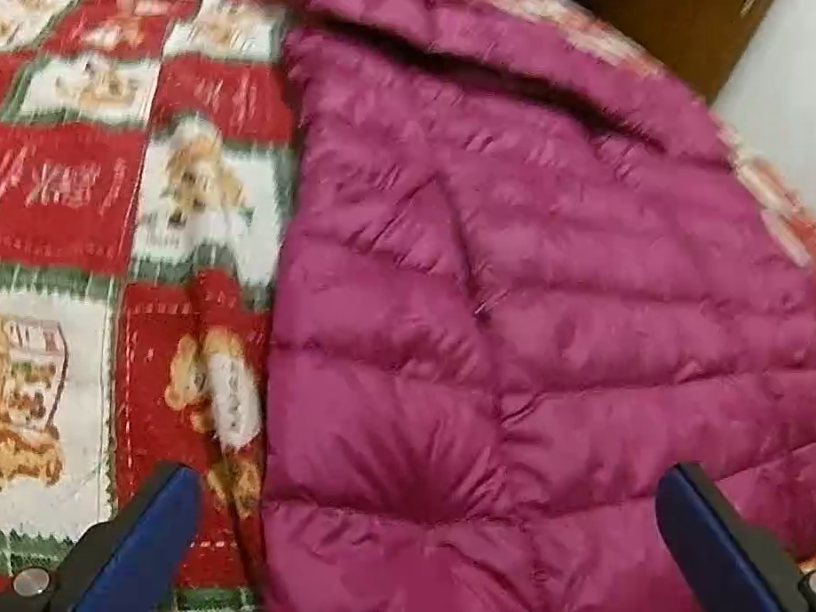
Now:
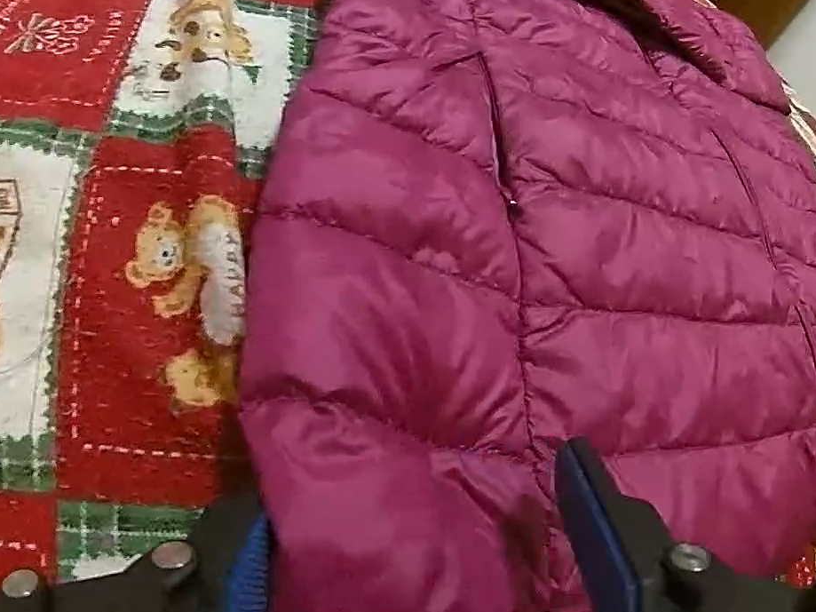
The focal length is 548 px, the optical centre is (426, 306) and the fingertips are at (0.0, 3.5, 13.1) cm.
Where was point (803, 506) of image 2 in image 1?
[774, 530]
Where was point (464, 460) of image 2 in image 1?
[455, 531]
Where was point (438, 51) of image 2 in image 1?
[401, 180]
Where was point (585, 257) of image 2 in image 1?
[546, 348]
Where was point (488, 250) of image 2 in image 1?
[462, 354]
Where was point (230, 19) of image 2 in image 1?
[220, 167]
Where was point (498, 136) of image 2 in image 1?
[462, 250]
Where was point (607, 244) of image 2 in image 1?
[565, 333]
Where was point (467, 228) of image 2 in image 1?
[442, 339]
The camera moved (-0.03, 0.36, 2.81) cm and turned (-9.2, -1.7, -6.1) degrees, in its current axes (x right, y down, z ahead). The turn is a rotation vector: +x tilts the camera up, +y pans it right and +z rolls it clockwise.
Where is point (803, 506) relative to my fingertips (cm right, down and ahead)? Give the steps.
In image 1: (774, 530)
Lens distortion: too large to triangulate
Depth by eye ≈ 14.8 cm
Right of the camera ≈ 13.1 cm
Down from the camera ≈ 7.0 cm
From the fingertips = (right, down, depth) - fingertips = (13.1, 7.0, 14.8) - (0.0, 3.5, 13.1) = (13.1, 3.5, 1.7) cm
Between the fingers? no
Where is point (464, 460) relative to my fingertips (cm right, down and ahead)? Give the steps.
In image 1: (455, 531)
Lens distortion: too large to triangulate
Depth by eye ≈ 11.1 cm
Right of the camera = (x - centre x) × depth / focal length = (464 - 426) × 11.1 / 548 = 0.8 cm
Down from the camera = (y - centre y) × depth / focal length = (460 - 306) × 11.1 / 548 = 3.1 cm
From the fingertips = (right, down, depth) - fingertips = (0.8, 3.1, 11.1) - (0.0, 3.5, 13.1) = (0.8, -0.4, -2.0) cm
Between the fingers? yes
